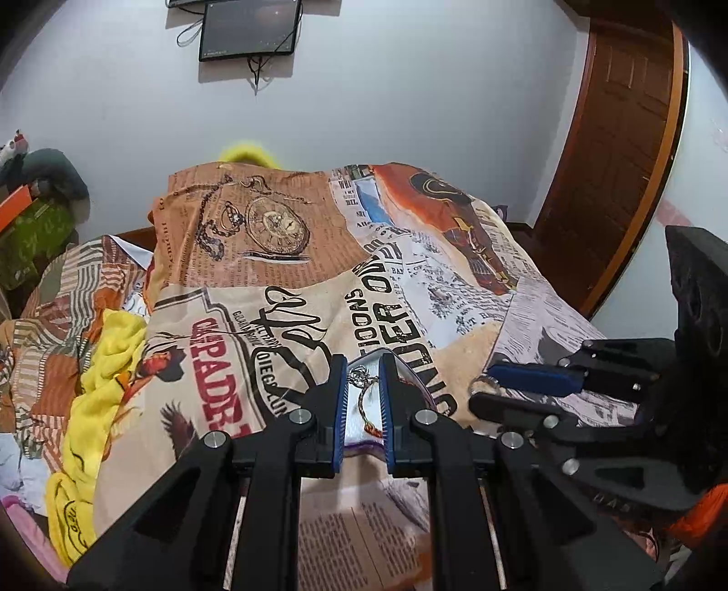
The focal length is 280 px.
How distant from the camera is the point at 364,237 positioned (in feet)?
1.803

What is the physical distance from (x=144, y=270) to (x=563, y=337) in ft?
3.120

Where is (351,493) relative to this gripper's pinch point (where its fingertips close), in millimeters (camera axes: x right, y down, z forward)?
(-10, 123, 47)

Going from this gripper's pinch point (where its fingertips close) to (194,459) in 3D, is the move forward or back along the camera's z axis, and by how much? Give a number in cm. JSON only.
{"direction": "back", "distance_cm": 7.7}

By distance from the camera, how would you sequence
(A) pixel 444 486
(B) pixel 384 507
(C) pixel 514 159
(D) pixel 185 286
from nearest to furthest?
1. (A) pixel 444 486
2. (B) pixel 384 507
3. (D) pixel 185 286
4. (C) pixel 514 159

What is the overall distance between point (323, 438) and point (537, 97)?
2.119 meters

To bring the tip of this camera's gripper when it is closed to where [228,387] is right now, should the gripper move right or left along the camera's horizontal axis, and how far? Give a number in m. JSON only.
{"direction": "left", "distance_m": 0.121}

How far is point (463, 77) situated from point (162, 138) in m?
1.529

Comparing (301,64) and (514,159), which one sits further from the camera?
(514,159)

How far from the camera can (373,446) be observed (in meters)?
0.186

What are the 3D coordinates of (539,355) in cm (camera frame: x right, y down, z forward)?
(20.3, 7.2, 27.3)

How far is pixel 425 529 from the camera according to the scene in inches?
5.91

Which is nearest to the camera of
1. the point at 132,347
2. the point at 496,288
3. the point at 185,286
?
the point at 132,347

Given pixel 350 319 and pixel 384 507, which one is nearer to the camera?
pixel 384 507

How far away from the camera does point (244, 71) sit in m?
0.820

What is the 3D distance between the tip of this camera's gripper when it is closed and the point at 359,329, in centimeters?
16.5

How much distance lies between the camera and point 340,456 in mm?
72

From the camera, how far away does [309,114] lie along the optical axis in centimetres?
106.3

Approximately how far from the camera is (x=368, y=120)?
1.166 meters

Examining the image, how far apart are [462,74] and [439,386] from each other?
5.150 ft

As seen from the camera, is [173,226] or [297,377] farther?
[173,226]

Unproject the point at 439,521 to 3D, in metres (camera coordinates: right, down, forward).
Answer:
(0.016, 0.049, 0.043)

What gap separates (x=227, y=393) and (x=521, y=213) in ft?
7.642

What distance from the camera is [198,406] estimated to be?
193 mm

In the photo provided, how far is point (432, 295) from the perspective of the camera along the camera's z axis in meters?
0.347

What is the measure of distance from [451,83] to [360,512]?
164.8 cm

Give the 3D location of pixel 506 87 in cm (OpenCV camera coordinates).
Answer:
(84.3, -123.0, 116.7)
